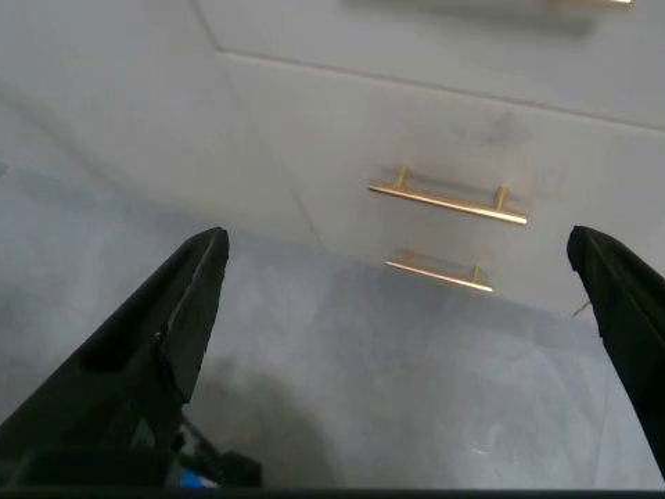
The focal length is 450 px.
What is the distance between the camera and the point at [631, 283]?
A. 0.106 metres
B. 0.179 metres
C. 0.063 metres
A. 0.106 metres
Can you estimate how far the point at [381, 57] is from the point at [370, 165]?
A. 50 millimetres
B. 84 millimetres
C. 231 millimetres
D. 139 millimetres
D. 139 millimetres
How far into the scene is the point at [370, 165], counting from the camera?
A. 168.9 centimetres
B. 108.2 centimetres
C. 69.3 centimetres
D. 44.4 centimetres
D. 44.4 centimetres
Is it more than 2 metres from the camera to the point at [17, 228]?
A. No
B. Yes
A. No
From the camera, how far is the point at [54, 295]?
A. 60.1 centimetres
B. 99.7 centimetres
B. 99.7 centimetres
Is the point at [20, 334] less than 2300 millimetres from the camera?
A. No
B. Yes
B. Yes
